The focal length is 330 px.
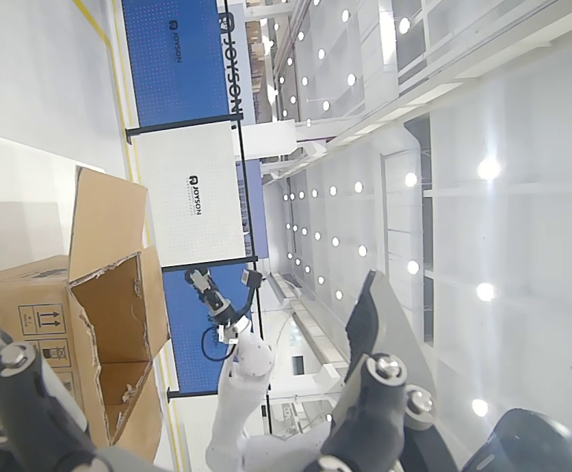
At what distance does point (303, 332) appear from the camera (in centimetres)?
674.8

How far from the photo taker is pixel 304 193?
7.424 meters

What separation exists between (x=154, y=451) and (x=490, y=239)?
14.893ft

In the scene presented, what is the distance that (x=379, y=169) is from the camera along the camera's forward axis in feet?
18.989

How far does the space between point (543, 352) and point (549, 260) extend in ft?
3.201

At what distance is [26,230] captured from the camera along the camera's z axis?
45.6 centimetres

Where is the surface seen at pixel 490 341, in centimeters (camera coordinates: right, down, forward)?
(244.5, 128.2, 438.3)

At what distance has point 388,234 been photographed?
5812 mm

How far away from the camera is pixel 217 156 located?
124.52 inches

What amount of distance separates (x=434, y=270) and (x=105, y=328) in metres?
5.131

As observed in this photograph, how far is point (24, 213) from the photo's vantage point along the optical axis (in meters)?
0.458

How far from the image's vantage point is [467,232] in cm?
452.7

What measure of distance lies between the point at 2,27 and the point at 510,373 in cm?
546.8

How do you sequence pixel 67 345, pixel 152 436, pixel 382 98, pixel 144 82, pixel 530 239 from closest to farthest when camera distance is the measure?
pixel 67 345
pixel 152 436
pixel 144 82
pixel 530 239
pixel 382 98

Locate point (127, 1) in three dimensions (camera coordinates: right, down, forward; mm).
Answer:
(-1447, -2215, 2906)

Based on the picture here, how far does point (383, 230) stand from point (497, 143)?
2139 millimetres

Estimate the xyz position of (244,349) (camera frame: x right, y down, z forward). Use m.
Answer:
(-0.087, 0.249, 0.702)

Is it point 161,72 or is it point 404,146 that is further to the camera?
point 404,146

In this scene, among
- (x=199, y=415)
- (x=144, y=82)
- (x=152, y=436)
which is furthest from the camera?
(x=199, y=415)

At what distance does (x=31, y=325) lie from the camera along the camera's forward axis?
28.3 centimetres

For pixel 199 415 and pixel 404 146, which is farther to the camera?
pixel 404 146

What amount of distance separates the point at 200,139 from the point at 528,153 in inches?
128.09

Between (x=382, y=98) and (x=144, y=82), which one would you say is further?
(x=382, y=98)
